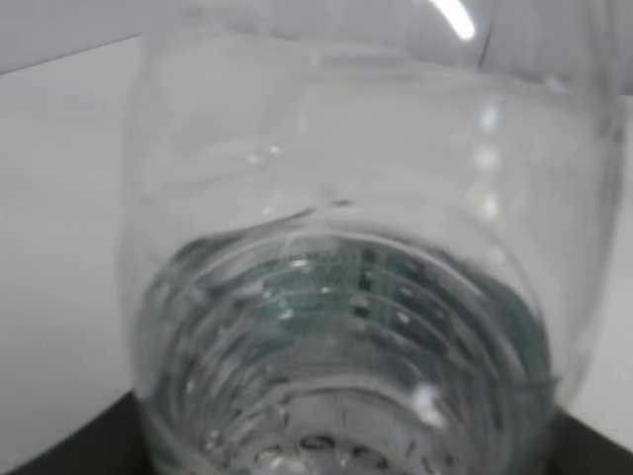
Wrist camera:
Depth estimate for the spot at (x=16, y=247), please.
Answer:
21.5 cm
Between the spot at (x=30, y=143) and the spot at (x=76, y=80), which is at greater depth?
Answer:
the spot at (x=76, y=80)
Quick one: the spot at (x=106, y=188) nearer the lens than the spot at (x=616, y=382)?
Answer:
no
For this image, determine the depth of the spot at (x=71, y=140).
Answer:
30.3 cm
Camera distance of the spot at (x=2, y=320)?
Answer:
18.1 cm
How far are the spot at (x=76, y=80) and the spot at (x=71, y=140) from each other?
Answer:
10.6 cm
